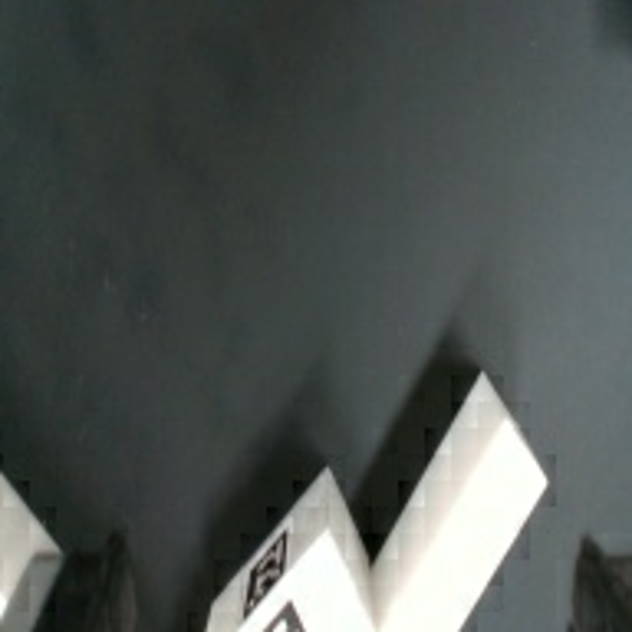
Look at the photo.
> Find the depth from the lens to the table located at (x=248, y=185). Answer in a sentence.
The distance from the camera to the table located at (x=248, y=185) is 7.9 inches.
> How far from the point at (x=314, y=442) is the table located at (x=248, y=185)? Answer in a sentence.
The vector from the table located at (x=248, y=185) to the point at (x=314, y=442) has a length of 2.6 inches.
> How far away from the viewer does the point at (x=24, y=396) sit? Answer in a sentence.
Looking through the camera, the point at (x=24, y=396) is about 8.5 inches away.
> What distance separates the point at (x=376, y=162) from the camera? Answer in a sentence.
Relative to the camera, the point at (x=376, y=162) sits at a depth of 7.8 inches.
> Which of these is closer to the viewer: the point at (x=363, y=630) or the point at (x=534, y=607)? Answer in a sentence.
Between the point at (x=534, y=607) and the point at (x=363, y=630), the nearer to the camera turns out to be the point at (x=363, y=630).
